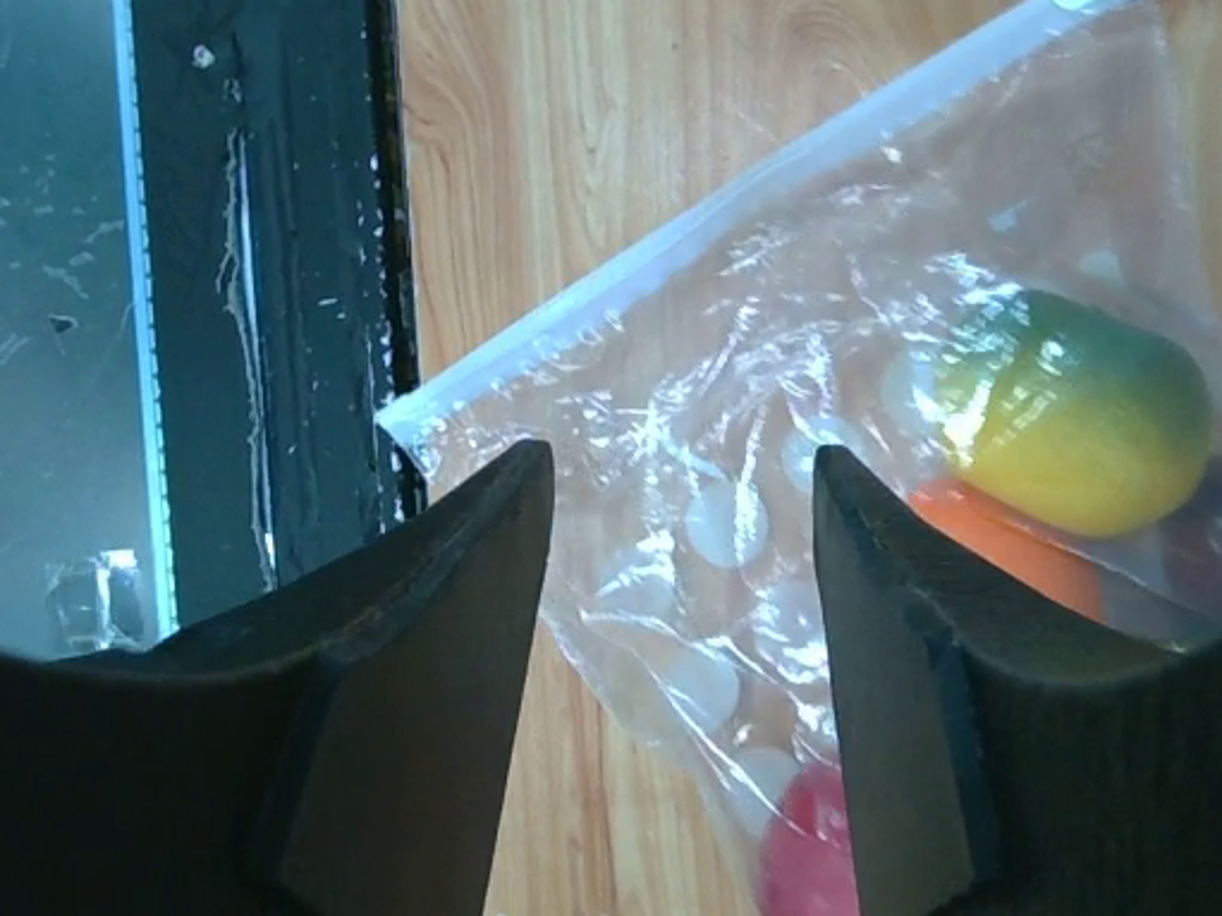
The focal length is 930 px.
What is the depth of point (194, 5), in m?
0.39
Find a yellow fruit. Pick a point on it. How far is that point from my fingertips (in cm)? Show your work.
Where the fingertips would meet: pixel (679, 468), depth ≈ 14.9 cm
Yellow fruit: pixel (1074, 410), depth ≈ 23.0 cm
Forward = object depth - fingertip depth = 23.0 - 14.9 = 8.1 cm
Right of the fingertips ≈ 9.4 cm
Down from the fingertips ≈ -0.3 cm
Distance = sqrt(forward^2 + right^2 + down^2) = sqrt(8.1^2 + 9.4^2 + (-0.3)^2) = 12.4 cm
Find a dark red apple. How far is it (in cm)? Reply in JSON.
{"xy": [804, 852], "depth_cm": 27.0}
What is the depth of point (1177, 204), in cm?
29.0
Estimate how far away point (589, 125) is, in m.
0.35
